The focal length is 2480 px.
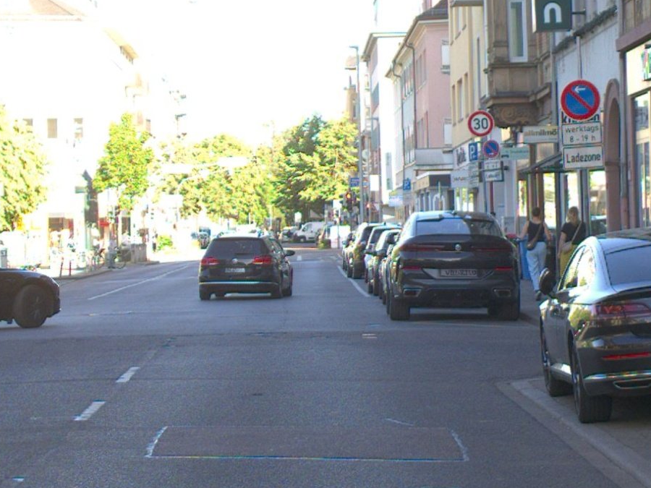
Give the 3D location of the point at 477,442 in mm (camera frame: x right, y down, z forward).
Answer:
(1088, 1414, 17712)

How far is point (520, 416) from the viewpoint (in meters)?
20.2

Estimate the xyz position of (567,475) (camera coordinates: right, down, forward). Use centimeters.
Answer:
(152, 144, 1553)

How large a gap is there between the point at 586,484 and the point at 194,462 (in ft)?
8.63

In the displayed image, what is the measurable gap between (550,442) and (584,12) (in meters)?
33.6

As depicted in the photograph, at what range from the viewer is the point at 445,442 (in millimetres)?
17544

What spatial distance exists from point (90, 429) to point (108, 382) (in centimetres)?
542

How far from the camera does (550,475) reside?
51.0 ft

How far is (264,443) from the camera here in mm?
17421

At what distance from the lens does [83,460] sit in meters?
16.1

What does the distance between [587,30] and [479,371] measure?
1207 inches

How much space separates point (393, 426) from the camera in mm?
18931

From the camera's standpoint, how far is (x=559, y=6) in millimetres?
61778

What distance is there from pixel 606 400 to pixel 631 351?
67 centimetres

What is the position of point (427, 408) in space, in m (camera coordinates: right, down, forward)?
(0.86, 1.38, 20.95)

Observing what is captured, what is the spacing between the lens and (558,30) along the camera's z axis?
202ft

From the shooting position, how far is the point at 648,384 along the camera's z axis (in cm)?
1790
